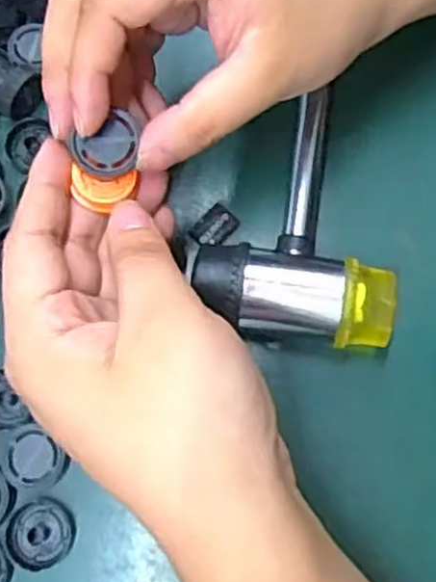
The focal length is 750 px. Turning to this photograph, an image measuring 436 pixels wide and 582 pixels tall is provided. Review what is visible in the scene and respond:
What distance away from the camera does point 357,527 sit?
30.0cm

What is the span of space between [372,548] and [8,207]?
20.5 centimetres

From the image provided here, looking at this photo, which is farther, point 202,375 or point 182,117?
point 182,117

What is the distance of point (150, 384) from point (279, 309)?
0.296 feet

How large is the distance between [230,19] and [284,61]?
2.3cm

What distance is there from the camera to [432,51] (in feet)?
1.075

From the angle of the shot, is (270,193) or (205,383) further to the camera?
(270,193)

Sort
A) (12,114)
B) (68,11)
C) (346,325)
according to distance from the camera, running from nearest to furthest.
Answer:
(68,11)
(346,325)
(12,114)

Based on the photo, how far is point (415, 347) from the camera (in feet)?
1.042

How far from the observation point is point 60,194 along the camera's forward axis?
0.259 meters

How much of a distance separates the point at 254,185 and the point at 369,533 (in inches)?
6.57

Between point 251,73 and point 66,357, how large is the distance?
0.110 metres

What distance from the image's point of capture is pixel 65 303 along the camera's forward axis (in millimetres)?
242

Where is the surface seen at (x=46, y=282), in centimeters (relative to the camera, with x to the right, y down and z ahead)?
(-5.5, -0.3, 24.3)

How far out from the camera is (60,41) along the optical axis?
0.817 feet

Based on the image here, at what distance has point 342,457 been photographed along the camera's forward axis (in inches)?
12.12

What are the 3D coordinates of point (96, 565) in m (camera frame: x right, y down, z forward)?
(-0.047, 0.105, 0.306)

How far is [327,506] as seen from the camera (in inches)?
11.87

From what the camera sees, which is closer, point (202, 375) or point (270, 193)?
point (202, 375)

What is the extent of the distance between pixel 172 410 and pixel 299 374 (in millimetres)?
109

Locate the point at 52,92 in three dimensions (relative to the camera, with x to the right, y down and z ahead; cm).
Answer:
(-5.8, -6.9, 25.4)

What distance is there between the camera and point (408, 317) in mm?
319

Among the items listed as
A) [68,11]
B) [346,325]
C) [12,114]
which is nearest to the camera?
[68,11]
